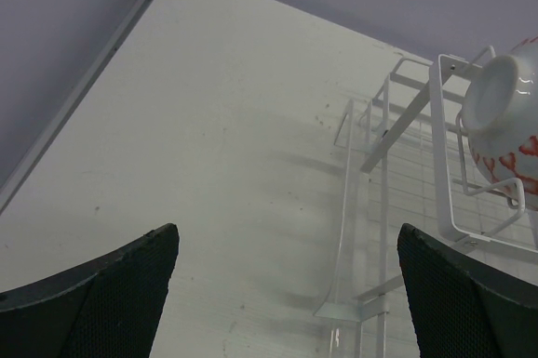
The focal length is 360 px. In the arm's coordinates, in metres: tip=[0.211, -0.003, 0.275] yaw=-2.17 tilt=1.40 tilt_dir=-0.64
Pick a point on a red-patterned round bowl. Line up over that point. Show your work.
Red-patterned round bowl: pixel (528, 112)
Spot straight below the gripper: (225, 346)
Gap right in the picture ~ 0.129 m
Gap up in the picture ~ 0.084 m
Picture right, in the arm's axes = (cos(yaw), sin(yaw)) = (cos(-2.17), sin(-2.17)) = (-0.564, -0.826)
Picture up, in the arm's axes = (-sin(yaw), cos(yaw)) = (0.826, -0.564)
Move = gap right * picture right + gap up * picture up = 0.129 * (-0.564, -0.826) + 0.084 * (0.826, -0.564) = (-0.003, -0.154) m
Target = tip + move = (0.211, -0.003) + (-0.003, -0.154) = (0.208, -0.157) m
Distance to move = sqrt((-0.003)**2 + (-0.154)**2) = 0.154 m
Lined up before moving (within 0.02 m)? 0.154 >= 0.02, so no
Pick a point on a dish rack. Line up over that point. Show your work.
Dish rack: pixel (410, 173)
Spot straight below the gripper: (225, 346)
Gap right in the picture ~ 0.246 m
Gap up in the picture ~ 0.248 m
Picture right, in the arm's axes = (cos(yaw), sin(yaw)) = (cos(-2.17), sin(-2.17)) = (-0.564, -0.826)
Picture up, in the arm's axes = (-sin(yaw), cos(yaw)) = (0.826, -0.564)
Move = gap right * picture right + gap up * picture up = 0.246 * (-0.564, -0.826) + 0.248 * (0.826, -0.564) = (0.066, -0.343) m
Target = tip + move = (0.211, -0.003) + (0.066, -0.343) = (0.277, -0.346) m
Distance to move = sqrt(0.066**2 + (-0.343)**2) = 0.349 m
Lined up before moving (within 0.02 m)? 0.349 >= 0.02, so no
